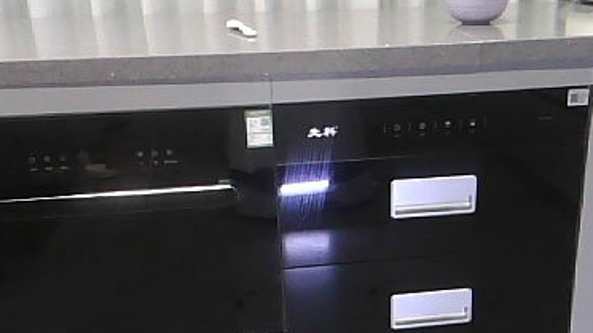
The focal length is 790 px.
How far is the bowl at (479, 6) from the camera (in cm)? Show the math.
True size ≈ 11.4 cm
Edges: (447, 6), (506, 6)
Apparent size = 506 - 447 = 59 px
Depth = focal length × true size / apparent size = 790 × 11.4 / 59 = 152.6 cm
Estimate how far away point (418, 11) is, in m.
1.772
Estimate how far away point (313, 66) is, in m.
1.326
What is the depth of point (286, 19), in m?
1.696
